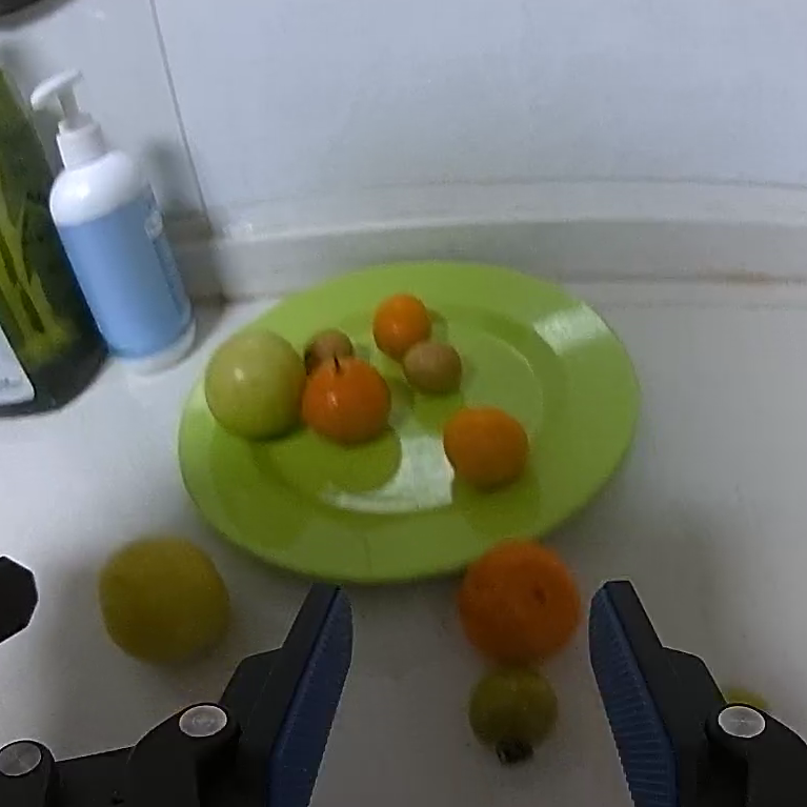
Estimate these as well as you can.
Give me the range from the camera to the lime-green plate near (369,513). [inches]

10.5in

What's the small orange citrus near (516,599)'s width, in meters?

0.039m

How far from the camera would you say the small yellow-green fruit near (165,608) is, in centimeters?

20.1cm

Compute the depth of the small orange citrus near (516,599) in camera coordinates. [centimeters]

20.0cm

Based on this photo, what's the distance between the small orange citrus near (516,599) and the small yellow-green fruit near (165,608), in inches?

4.7in

